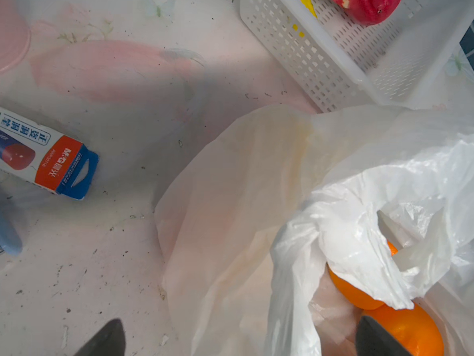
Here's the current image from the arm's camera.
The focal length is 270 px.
Query: Could you tell me how far to the left or right the white perforated basket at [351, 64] is from the fingers, in inches?
Result: Right by 4.4 inches.
Query: Along the approach vector, what's the offset from the TCP to the white perforated basket, in inches?
Result: 8.7 inches.
Query: How much more forward travel do the fingers need to be level with the white plastic bag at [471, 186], in inches?
Result: 2.3 inches.
Query: Tell me the sideways offset of the white plastic bag relative to the end effector. (Unit: inches)
Result: Right by 4.7 inches.
